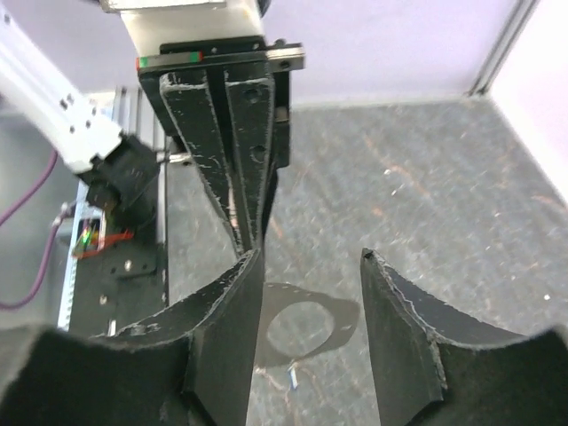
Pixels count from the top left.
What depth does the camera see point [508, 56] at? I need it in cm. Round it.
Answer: The camera is 80cm from point [508, 56].
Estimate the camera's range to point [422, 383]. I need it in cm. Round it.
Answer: It's about 6cm away.
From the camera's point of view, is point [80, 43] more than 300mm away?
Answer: Yep
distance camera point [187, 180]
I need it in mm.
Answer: It's about 644mm away.
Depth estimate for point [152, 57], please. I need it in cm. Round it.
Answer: That's 18cm.
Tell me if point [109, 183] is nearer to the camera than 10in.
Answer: Nope
